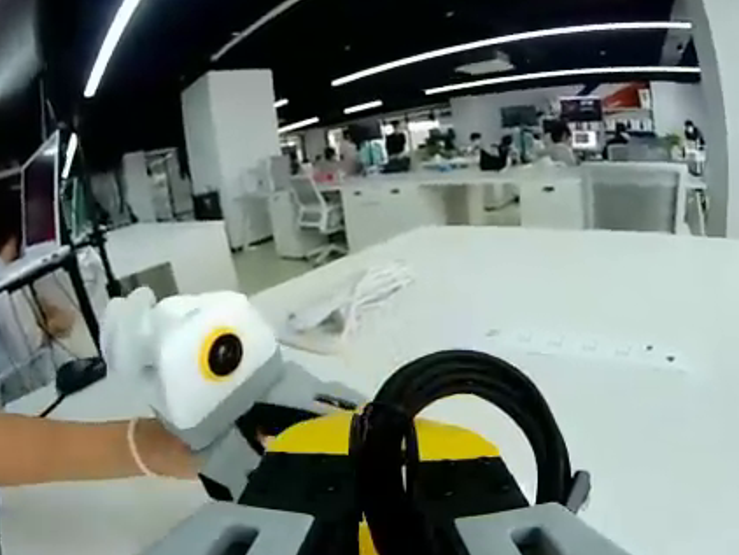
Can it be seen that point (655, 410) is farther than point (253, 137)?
No

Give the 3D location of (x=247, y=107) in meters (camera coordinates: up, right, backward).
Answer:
(2.146, -1.576, -4.197)

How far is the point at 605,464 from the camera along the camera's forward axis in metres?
0.219

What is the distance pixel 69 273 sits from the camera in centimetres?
72.1

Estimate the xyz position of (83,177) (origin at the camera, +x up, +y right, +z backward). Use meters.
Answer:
(0.420, -1.282, -1.241)

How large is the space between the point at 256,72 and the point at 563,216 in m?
4.165

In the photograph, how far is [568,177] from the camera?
1.971 m

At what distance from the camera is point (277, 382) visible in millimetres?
211

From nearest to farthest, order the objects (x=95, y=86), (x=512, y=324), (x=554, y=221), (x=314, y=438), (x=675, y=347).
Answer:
(x=314, y=438), (x=675, y=347), (x=512, y=324), (x=554, y=221), (x=95, y=86)

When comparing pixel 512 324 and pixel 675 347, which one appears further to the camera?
pixel 512 324

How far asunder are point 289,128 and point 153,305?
5.293 m

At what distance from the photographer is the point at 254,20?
307.6 centimetres

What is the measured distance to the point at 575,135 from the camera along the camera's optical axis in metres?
4.092

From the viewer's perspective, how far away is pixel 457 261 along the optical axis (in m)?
0.749

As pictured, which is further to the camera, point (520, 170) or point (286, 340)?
point (520, 170)

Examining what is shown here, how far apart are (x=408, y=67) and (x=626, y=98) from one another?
3.169 m

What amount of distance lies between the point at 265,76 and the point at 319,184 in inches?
83.50

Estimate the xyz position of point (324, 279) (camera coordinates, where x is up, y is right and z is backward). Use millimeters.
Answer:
(-4, -93, -766)

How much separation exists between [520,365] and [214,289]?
214.2 centimetres

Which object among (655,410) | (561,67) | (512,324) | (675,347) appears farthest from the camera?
(561,67)

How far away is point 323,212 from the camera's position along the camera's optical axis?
3.391 m

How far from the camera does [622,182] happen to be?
1155mm

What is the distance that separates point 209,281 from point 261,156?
9.030 feet
